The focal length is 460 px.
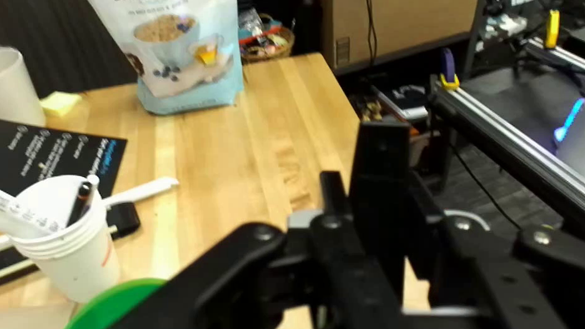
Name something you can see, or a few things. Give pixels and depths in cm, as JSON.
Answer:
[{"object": "black booklet", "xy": [50, 156], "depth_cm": 61.4}]

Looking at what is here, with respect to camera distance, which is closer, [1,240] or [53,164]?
[1,240]

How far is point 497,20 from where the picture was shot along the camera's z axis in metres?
2.034

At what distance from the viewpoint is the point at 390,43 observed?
4.538 ft

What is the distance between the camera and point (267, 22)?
1.323 meters

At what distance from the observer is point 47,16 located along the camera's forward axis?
3.058ft

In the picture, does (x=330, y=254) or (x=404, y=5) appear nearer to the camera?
(x=330, y=254)

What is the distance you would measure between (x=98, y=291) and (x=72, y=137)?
29.5 cm

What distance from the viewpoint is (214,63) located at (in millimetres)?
674

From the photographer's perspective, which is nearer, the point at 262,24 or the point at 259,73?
the point at 259,73

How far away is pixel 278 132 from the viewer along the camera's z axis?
0.653 metres

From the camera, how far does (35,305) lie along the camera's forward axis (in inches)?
18.17

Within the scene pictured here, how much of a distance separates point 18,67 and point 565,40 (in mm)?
928

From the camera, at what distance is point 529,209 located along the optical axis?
6.165 feet

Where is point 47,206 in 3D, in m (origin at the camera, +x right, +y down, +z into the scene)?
(-0.227, 0.038, 0.425)

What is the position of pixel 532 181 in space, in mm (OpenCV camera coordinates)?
(364, 25, 703)

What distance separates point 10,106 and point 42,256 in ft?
1.087

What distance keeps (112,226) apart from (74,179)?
0.094m
